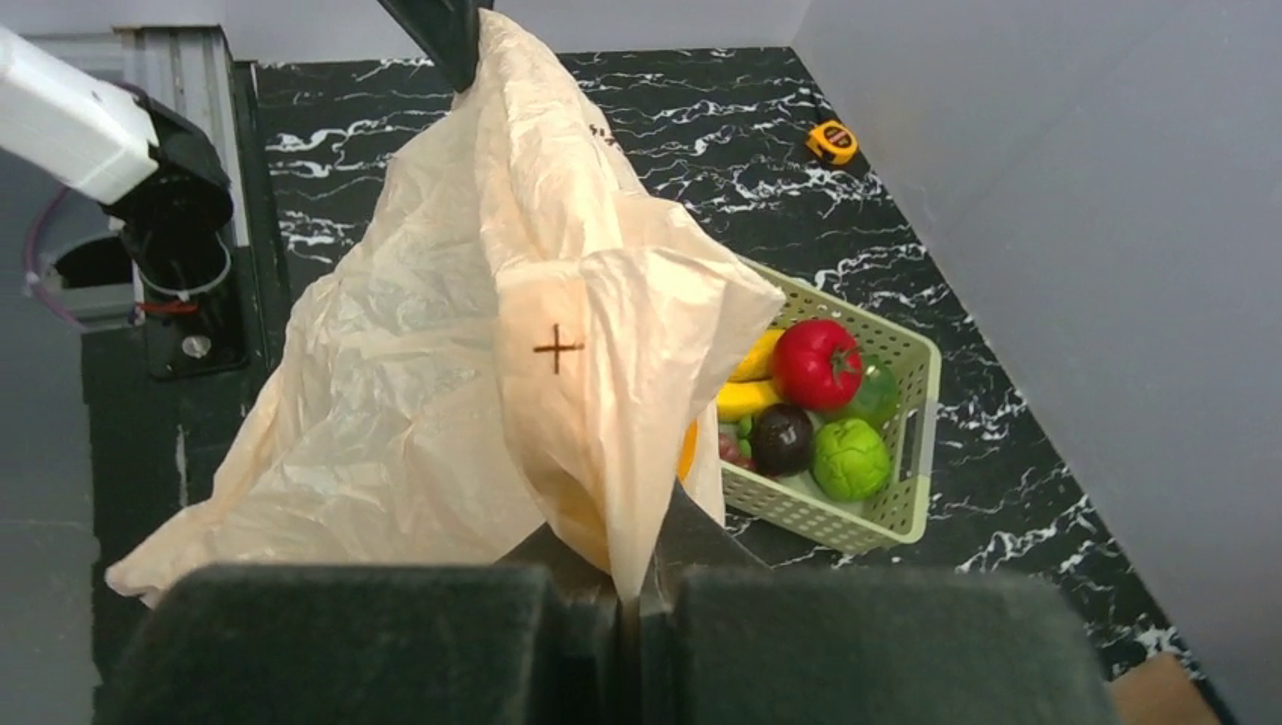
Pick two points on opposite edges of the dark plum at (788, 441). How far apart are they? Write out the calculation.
Actual span ≈ 5.4 cm
Opposite edges: (749, 441), (812, 441)
Apparent span = 812 - 749 = 63 px
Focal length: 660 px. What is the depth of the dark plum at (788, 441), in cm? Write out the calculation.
Distance from the camera = focal length · actual span / apparent span = 660 · 5.4 / 63 = 56.6 cm
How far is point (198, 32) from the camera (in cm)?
69.2
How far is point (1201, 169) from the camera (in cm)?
54.0
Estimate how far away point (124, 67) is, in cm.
64.8
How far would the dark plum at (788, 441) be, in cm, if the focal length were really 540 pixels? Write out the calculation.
Distance from the camera = focal length · actual span / apparent span = 540 · 5.4 / 63 = 46.3 cm
